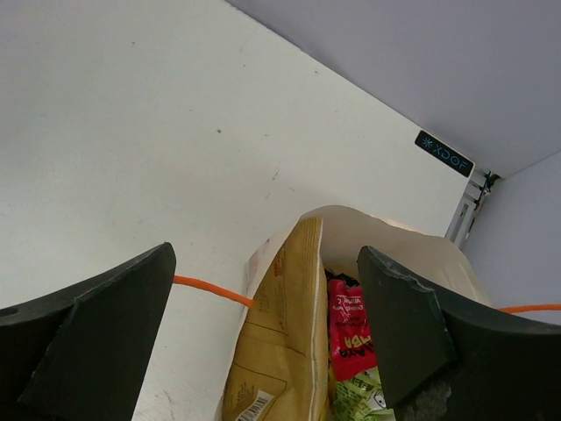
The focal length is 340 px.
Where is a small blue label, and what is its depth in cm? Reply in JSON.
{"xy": [458, 162], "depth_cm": 58.9}
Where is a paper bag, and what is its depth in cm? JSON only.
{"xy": [433, 258], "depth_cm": 26.8}
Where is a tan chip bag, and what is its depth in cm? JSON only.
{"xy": [277, 379], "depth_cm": 26.3}
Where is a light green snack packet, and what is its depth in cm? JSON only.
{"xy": [359, 399], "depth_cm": 30.4}
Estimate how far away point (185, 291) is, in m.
0.456
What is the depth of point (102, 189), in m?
0.476
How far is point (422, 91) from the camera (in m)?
0.542
